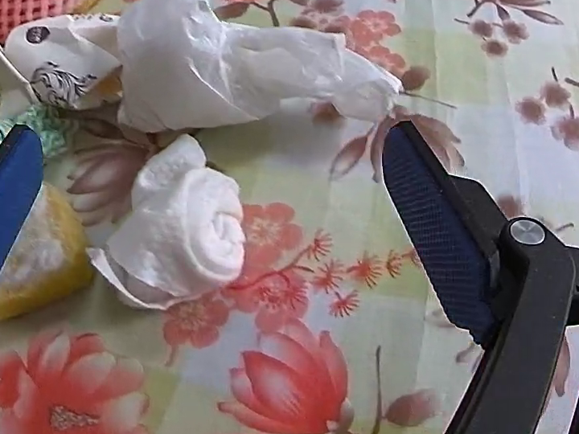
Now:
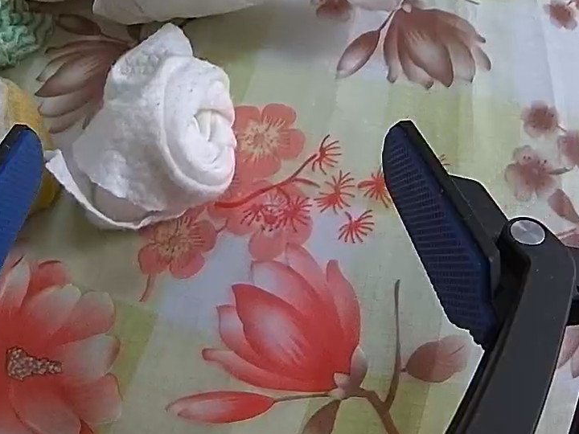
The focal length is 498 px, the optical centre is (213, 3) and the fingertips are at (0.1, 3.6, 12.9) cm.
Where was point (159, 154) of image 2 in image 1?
[184, 252]
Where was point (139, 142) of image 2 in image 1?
[167, 243]
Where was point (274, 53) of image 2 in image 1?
[276, 158]
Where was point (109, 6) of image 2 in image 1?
[132, 116]
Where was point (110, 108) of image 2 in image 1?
[142, 215]
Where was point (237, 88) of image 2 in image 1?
[245, 191]
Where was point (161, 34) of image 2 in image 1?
[179, 145]
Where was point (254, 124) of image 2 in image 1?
[259, 220]
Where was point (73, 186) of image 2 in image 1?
[109, 273]
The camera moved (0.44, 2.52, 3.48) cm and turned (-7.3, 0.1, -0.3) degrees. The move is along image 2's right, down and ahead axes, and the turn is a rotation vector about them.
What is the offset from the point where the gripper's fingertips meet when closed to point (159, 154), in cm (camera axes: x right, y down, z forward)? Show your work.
Same point in image 1: (184, 252)
Lens distortion: too large to triangulate
Depth ~ 14.1 cm
Right of the camera = (x - centre x) * depth / focal length = (159 - 213) * 14.1 / 498 = -1.5 cm
Down from the camera = (y - centre y) * depth / focal length = (154 - 3) * 14.1 / 498 = 4.3 cm
Offset = (right, down, depth) - fingertips = (-1.5, 4.3, 14.1) - (0.1, 3.6, 12.9) = (-1.6, 0.7, 1.2) cm
If I closed now, would that point be between the fingertips? maybe
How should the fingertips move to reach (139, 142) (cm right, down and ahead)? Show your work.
Same point in image 1: (167, 243)
Lens distortion: large, but it mostly cancels out here
Without the rotation = (167, 243) rotated by (7.3, -0.1, 0.3) degrees = (167, 169)
Parallax in x = 167 - 139 = 28 px
Pixels from centre = 167 - 213 = -46 px
Depth = (focal length * move right - pixels from centre * move ahead) / parallax = (498 * 0.44 - (-46) * 3.48) / 28 = (219.12 - (-160.08)) / 28 = 379.2 / 28 = 13.5 cm
Right of the camera ~ -2.1 cm
Down from the camera ~ 3.9 cm
Offset = (right, down, depth) - fingertips = (-2.1, 3.9, 13.5) - (0.1, 3.6, 12.9) = (-2.2, 0.3, 0.6) cm
If I closed now, would that point be between the fingertips? maybe
